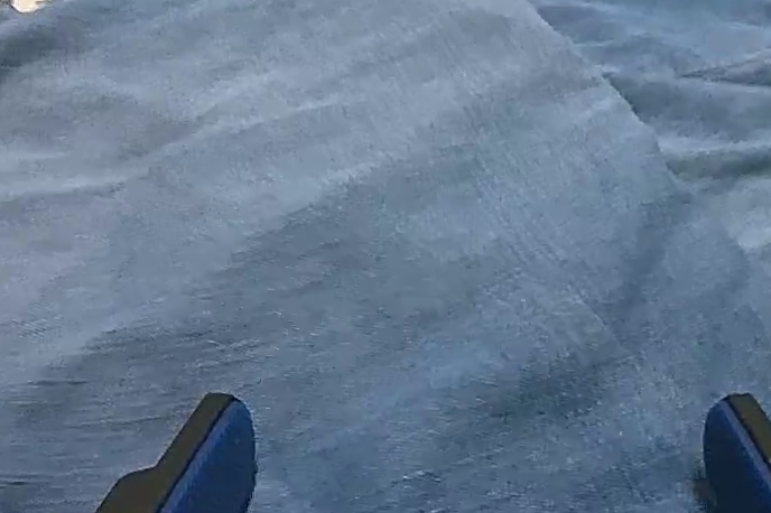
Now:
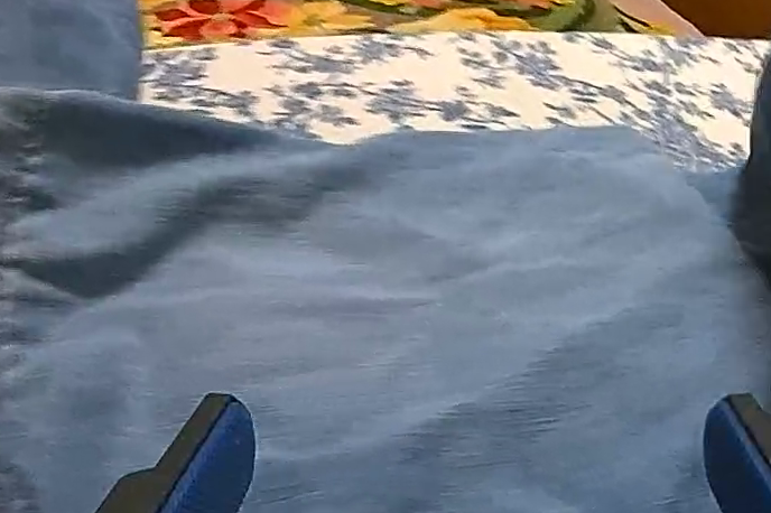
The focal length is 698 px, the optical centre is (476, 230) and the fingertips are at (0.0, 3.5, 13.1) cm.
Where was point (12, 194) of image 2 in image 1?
out of view
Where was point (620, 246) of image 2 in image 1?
[400, 81]
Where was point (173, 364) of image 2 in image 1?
out of view
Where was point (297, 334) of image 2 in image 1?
out of view
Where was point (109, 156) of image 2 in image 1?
out of view
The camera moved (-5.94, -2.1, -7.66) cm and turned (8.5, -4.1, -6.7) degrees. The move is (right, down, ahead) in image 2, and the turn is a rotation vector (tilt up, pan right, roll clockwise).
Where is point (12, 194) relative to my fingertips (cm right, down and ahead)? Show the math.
Match in image 1: out of view, so can't triangulate
Depth ≈ 18.3 cm
Right of the camera ≈ -14.5 cm
Down from the camera ≈ -1.1 cm
From the fingertips = (right, down, depth) − fingertips = (-14.5, -1.1, 18.3) − (0.0, 3.5, 13.1) = (-14.5, -4.6, 5.2) cm
Between the fingers? no
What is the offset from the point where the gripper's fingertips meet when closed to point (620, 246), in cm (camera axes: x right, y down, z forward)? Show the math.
Match in image 1: (400, 81)
Lens distortion: small
Without the rotation = (400, 81) rotated by (-8.5, 4.1, 6.7) degrees = (463, 182)
Disparity in x = 463 − 620 = -157 px
Pixels from centre = 463 − 476 = -13 px
Depth = (focal length × move right − pixels from centre × move ahead) ÷ disparity = (698 × (-5.94) − (-13) × (-7.66)) ÷ (-157) = (-4146.12 − 99.58) ÷ (-157) = -4245.7 ÷ (-157) = 27.0 cm
Right of the camera = (x − centre x) × depth ÷ focal length = (620 − 476) × 27.0 ÷ 698 = 5.6 cm
Down from the camera = (y − centre y) × depth ÷ focal length = (246 − 230) × 27.0 ÷ 698 = 0.6 cm
From the fingertips = (right, down, depth) − fingertips = (5.6, 0.6, 27.0) − (0.0, 3.5, 13.1) = (5.6, -2.9, 13.9) cm
Between the fingers? no
